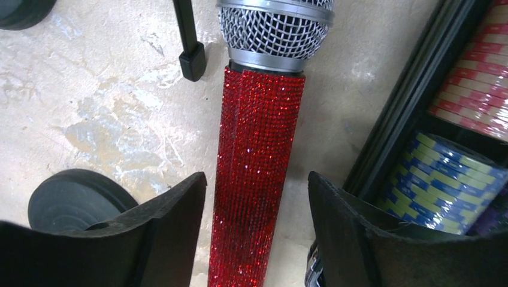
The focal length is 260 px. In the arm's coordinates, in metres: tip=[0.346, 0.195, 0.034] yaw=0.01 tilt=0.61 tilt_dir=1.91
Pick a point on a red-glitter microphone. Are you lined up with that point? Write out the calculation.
Red-glitter microphone: at (257, 131)
Spot straight below the gripper: (255, 192)
Offset right in the image ≈ 0.007 m
Offset up in the image ≈ 0.041 m
Image right, in the arm's axes = (cos(yaw), sin(yaw)) = (cos(0.01), sin(0.01)) = (1.000, 0.010)
Image up, in the arm's axes = (-sin(yaw), cos(yaw)) = (-0.010, 1.000)
Move = offset right * image right + offset up * image up = 0.007 * (1.000, 0.010) + 0.041 * (-0.010, 1.000) = (0.007, 0.041) m
Goal = tip + move = (0.346, 0.195) + (0.007, 0.041) = (0.353, 0.236) m
Length of the move = sqrt(0.007^2 + 0.041^2) = 0.042 m
Lined up (within 0.02 m)? 0.042 >= 0.02, so no
